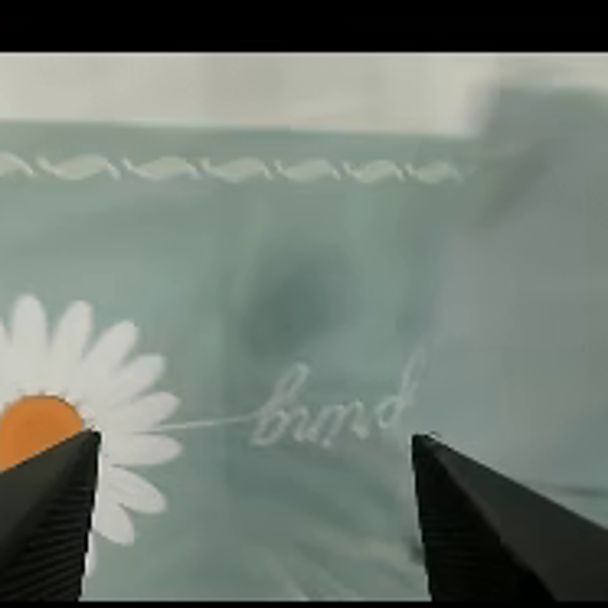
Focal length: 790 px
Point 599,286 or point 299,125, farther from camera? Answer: point 599,286
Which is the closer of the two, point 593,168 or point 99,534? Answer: point 99,534
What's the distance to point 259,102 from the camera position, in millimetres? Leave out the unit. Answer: 354
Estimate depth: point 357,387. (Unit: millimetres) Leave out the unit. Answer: 376
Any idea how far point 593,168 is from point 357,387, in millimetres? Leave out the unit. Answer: 186
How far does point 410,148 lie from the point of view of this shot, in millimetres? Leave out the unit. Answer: 389
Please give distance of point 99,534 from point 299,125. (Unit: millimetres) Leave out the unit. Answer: 200
